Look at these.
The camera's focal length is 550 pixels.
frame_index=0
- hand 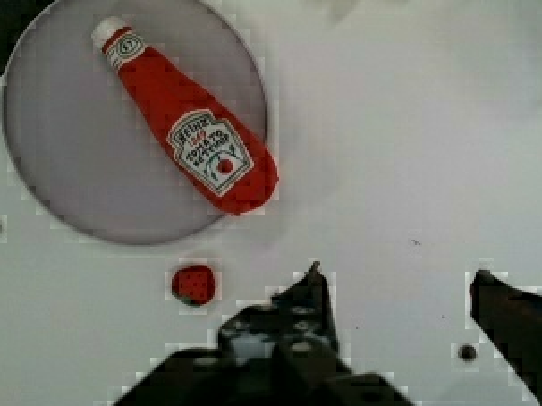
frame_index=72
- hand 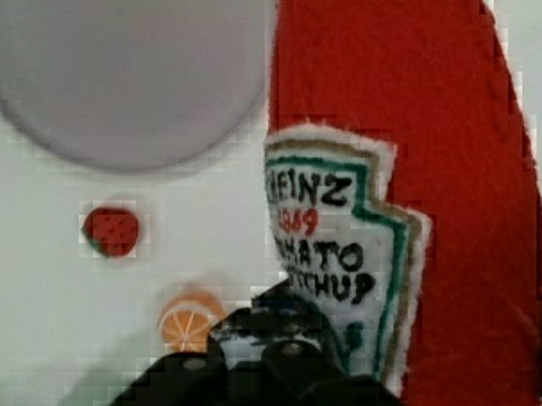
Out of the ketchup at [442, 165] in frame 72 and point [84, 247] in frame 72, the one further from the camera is point [84, 247] in frame 72.
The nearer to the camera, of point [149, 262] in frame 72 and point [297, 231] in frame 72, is point [297, 231] in frame 72.
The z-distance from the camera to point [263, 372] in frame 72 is 11.0 cm.
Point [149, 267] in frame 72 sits 41.9 cm from the camera.
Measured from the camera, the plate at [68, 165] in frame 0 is 48.4 cm away.
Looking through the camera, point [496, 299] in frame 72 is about 13.4 cm away.
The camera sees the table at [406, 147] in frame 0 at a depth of 51.8 cm.
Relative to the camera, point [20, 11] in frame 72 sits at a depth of 38.9 cm.
